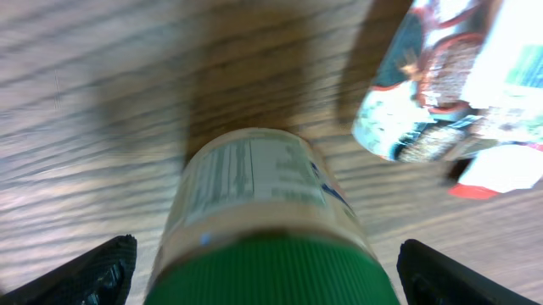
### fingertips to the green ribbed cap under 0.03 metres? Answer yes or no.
No.

